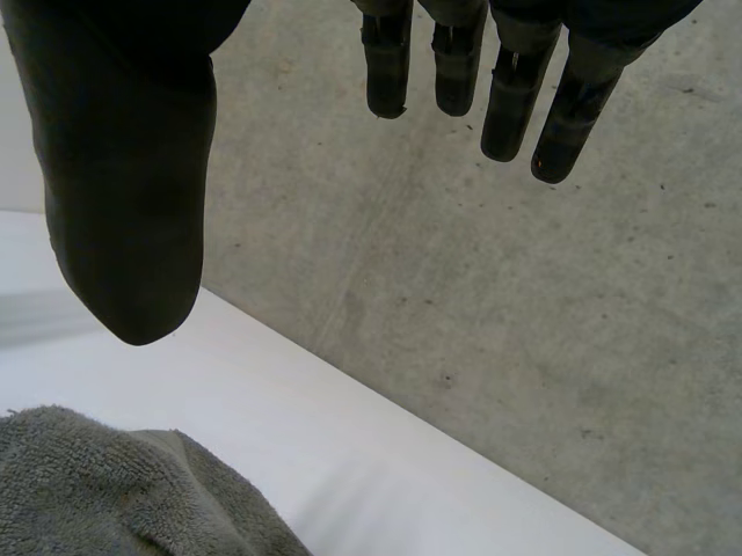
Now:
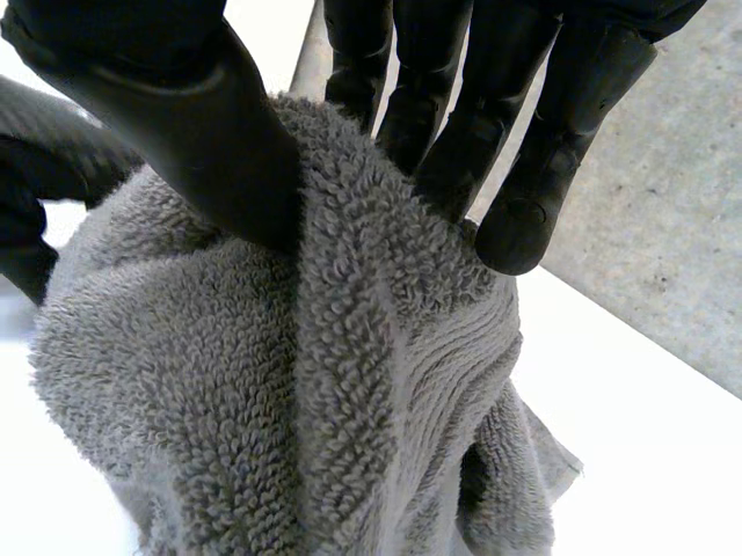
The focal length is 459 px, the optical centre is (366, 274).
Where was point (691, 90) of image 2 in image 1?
[444, 221]
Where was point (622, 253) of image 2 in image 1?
[412, 357]
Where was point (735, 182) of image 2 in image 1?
[485, 294]
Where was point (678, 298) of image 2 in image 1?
[461, 393]
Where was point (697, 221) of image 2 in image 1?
[464, 326]
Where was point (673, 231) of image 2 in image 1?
[448, 335]
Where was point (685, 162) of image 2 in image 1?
[449, 278]
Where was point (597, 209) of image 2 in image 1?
[388, 319]
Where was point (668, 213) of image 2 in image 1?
[443, 321]
